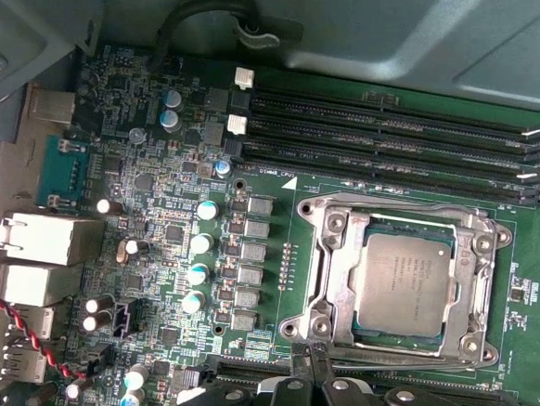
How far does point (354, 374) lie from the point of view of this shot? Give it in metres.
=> Approx. 0.163 m
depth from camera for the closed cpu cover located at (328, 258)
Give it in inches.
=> Approx. 6.4 in
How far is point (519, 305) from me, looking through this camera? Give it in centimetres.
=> Approx. 16.9 cm
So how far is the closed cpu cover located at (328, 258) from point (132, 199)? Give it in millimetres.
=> Approx. 93 mm
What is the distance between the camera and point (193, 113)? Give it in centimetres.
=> Approx. 17.1 cm
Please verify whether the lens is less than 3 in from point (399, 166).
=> No
